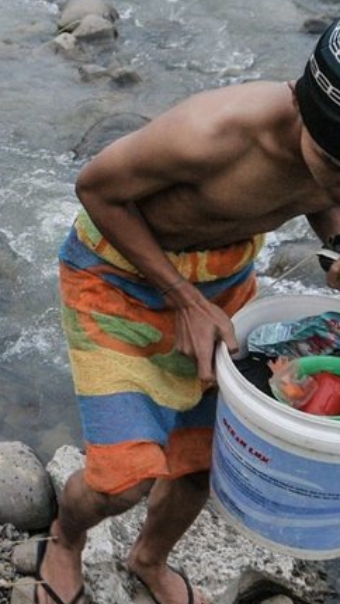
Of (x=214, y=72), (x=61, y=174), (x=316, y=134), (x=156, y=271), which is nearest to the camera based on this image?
(x=316, y=134)

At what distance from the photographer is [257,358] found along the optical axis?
2192 millimetres

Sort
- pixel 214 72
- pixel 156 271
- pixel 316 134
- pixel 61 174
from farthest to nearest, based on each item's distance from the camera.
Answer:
pixel 214 72 → pixel 61 174 → pixel 156 271 → pixel 316 134

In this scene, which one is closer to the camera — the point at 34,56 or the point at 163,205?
the point at 163,205

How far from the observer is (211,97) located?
6.85 feet

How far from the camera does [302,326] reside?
2145 millimetres

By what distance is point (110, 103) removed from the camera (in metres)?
5.80

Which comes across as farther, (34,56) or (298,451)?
(34,56)

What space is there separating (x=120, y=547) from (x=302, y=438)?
117 centimetres

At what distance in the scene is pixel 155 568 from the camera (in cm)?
270

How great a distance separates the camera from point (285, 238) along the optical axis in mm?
4743

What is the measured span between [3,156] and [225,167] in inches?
138

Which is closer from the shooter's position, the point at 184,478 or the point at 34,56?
the point at 184,478

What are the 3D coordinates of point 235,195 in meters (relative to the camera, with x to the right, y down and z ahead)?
(0.14, -0.23, 2.13)

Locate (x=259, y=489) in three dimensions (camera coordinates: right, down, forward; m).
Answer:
(0.18, 0.38, 2.03)

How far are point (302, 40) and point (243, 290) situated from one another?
435 centimetres

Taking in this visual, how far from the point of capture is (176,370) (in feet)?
7.86

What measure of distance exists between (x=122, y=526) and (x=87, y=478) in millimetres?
661

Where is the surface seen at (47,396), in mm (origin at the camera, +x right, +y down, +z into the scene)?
(-469, 359, 3818)

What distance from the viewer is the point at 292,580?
2.92 meters

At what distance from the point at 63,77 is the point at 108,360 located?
4.12 metres

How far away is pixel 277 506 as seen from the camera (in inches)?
80.0

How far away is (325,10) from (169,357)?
5.20 meters
